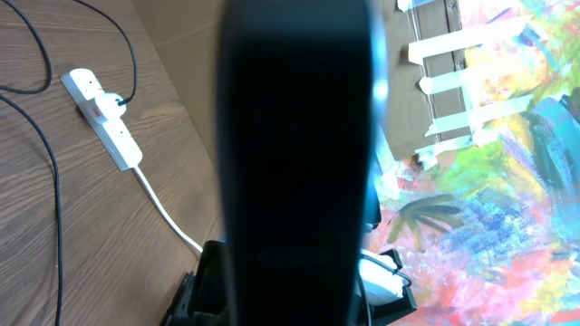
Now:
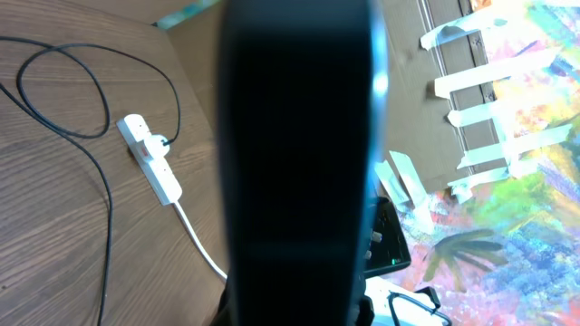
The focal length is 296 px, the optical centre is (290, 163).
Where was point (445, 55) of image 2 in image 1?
[421, 18]
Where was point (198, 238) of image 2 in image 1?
[161, 205]
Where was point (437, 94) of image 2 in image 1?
[410, 60]
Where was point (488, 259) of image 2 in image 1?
[447, 222]
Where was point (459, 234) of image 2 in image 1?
[422, 200]
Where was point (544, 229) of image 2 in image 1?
[498, 194]
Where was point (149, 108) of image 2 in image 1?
[101, 62]
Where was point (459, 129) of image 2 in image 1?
[429, 96]
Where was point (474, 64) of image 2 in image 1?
[448, 30]
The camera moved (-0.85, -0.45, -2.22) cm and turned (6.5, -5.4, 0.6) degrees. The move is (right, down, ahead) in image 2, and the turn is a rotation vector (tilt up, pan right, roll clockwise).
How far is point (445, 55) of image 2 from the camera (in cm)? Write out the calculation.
In image 1: (421, 18)
Lens distortion: small
Without the rotation = (421, 18) rotated by (-6.5, 5.4, -0.6) degrees = (447, 51)
Shift in y = 51 - 55 = -4 px, too small to triangulate
Estimated depth ≈ 85.7 cm
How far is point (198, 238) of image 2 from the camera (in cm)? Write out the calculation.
In image 1: (161, 205)
Lens distortion: small
Without the rotation = (161, 205) rotated by (-6.5, 5.4, -0.6) degrees = (191, 239)
Shift in x = 191 - 198 = -7 px, too small to triangulate
Estimated depth ≈ 72.6 cm
